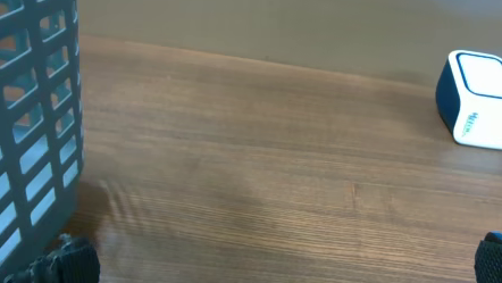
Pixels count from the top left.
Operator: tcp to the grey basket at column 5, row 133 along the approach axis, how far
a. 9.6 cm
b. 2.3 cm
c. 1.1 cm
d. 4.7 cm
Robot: a
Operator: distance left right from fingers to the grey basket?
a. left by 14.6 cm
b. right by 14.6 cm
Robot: a
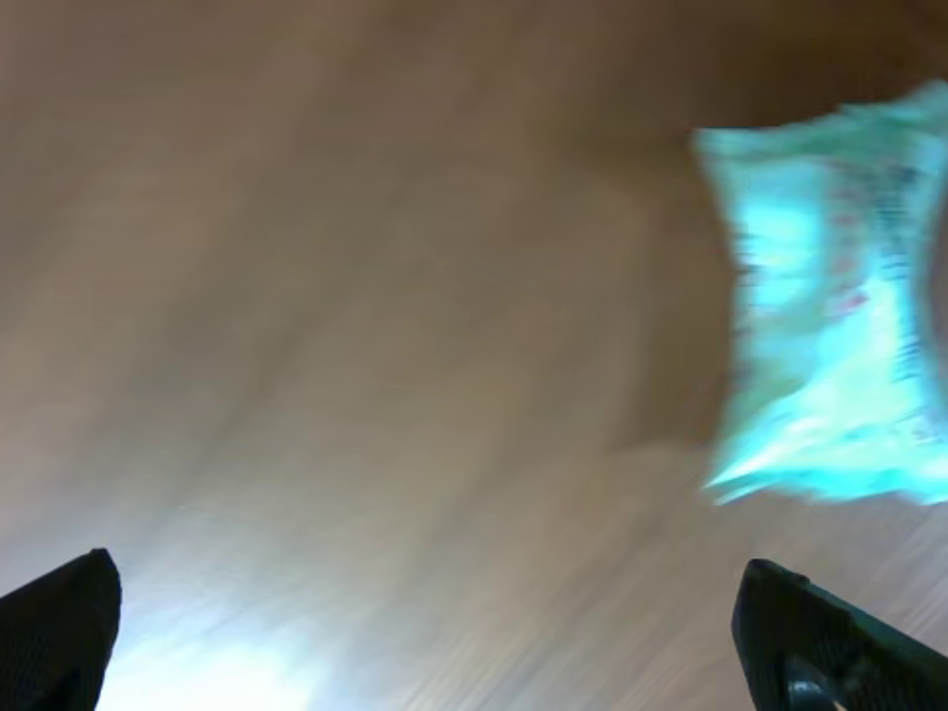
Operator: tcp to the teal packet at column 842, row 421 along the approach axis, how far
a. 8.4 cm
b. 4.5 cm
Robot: a
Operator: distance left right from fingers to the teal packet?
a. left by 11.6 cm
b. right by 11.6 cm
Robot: b
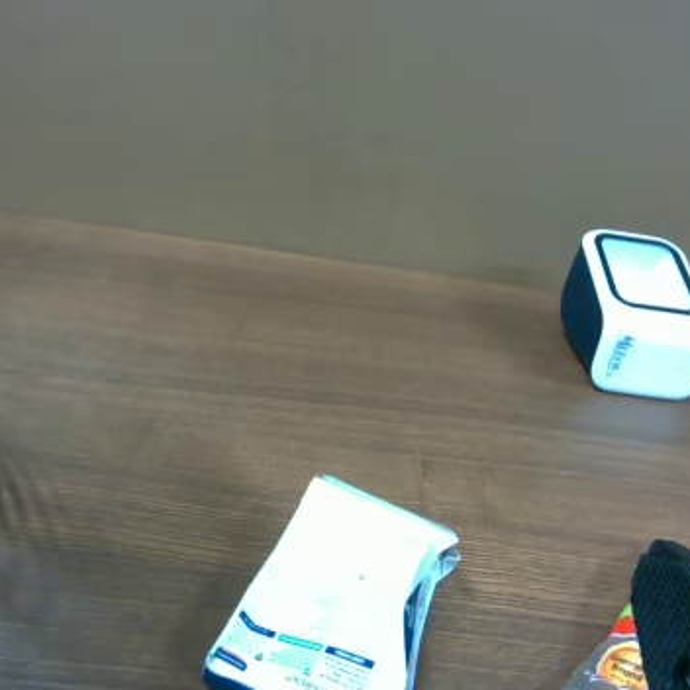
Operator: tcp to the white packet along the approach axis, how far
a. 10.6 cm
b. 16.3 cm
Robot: a
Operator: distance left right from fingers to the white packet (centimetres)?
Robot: right by 0.4 cm
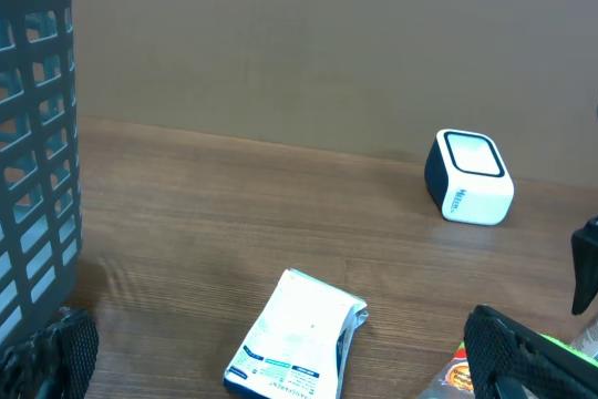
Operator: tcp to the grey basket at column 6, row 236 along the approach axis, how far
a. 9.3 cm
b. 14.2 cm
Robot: a
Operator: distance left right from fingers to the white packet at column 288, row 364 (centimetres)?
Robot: right by 0.4 cm
